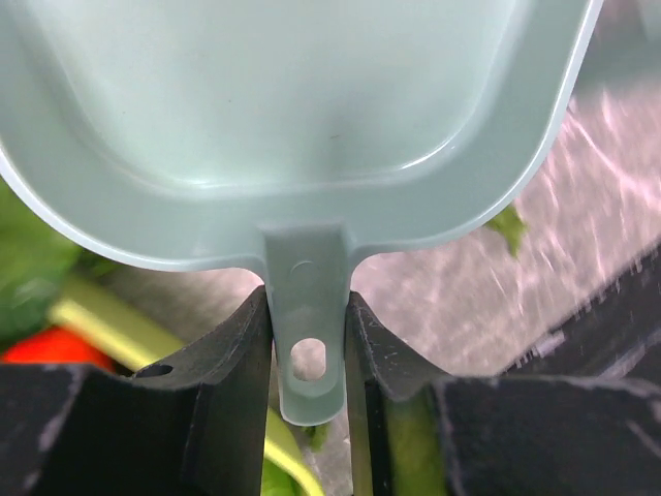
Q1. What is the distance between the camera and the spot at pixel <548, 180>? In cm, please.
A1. Roughly 30.3 cm.

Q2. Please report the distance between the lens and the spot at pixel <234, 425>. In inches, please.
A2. Roughly 3.2 in.

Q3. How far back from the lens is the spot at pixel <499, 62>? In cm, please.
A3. Roughly 12.0 cm.

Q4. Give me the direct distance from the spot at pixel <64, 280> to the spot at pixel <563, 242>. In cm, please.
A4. Roughly 34.2 cm.

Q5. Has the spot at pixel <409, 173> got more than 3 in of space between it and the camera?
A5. Yes.

